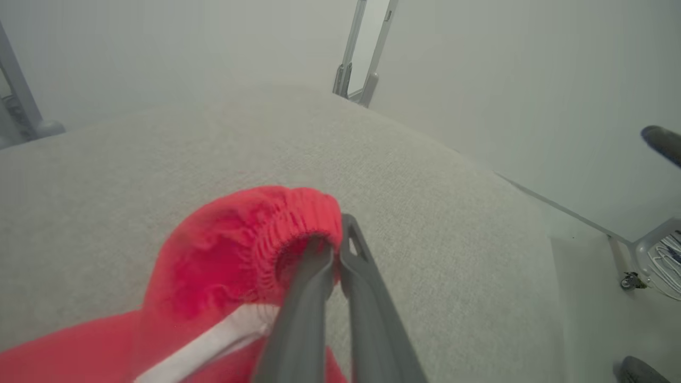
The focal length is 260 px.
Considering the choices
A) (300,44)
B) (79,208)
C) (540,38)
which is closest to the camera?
(79,208)

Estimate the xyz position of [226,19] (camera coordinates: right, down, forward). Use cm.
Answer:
(-26.0, -42.2, 58.3)

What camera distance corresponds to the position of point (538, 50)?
67.3 centimetres

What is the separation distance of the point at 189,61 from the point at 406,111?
0.77 metres

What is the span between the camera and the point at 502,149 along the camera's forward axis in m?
0.82

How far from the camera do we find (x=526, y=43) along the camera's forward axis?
68.4 cm

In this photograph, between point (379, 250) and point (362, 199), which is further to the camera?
point (362, 199)

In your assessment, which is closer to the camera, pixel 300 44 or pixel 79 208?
pixel 79 208

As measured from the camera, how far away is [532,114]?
0.74m

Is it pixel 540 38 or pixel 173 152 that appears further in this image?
pixel 540 38

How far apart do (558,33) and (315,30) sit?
0.68 metres

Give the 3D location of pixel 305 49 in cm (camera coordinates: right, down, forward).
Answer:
(-11.5, -51.3, 85.5)

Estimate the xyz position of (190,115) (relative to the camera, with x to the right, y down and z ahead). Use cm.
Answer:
(-18.6, -11.0, 31.9)

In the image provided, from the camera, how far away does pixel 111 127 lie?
0.27m

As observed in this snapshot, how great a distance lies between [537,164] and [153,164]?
0.95 metres

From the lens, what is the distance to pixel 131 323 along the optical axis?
0.13 m

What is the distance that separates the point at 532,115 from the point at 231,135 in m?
0.83

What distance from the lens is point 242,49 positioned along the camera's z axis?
660 millimetres

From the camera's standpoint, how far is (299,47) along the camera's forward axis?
0.83 m

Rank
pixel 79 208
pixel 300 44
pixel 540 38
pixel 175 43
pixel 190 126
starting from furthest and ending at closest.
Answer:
pixel 300 44 → pixel 540 38 → pixel 175 43 → pixel 190 126 → pixel 79 208

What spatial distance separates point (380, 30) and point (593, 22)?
24.53 inches

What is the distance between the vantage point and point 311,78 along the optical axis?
0.96 meters

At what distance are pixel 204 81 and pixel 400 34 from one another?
27.22 inches
